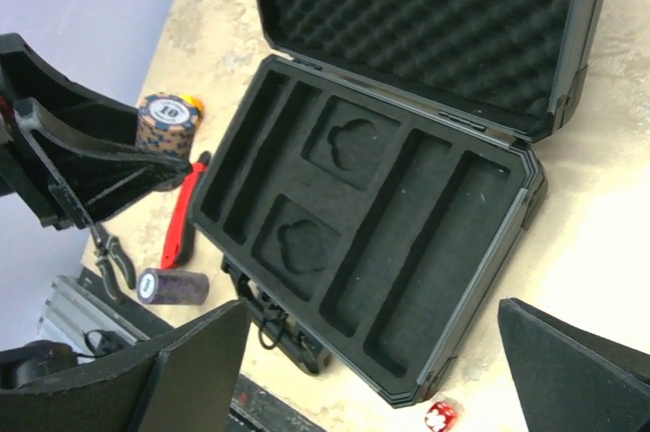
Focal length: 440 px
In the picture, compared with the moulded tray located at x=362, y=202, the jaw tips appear lower.
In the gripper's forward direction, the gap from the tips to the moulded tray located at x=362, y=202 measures 18.4 cm.
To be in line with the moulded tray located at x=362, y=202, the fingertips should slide 1.1 cm to the left.
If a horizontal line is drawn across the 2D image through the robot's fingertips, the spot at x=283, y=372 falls below it.
